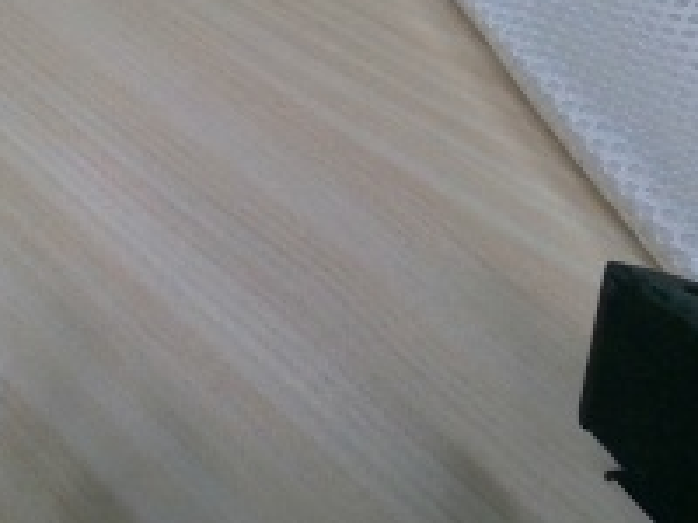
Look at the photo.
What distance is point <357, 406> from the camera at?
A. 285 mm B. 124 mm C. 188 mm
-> B. 124 mm
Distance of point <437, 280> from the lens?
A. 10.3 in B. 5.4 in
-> B. 5.4 in
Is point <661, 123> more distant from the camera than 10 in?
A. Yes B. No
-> B. No
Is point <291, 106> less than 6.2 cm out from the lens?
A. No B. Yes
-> A. No
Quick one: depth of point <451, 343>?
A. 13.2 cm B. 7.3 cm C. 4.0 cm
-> A. 13.2 cm
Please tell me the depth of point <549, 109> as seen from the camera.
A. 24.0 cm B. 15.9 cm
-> B. 15.9 cm
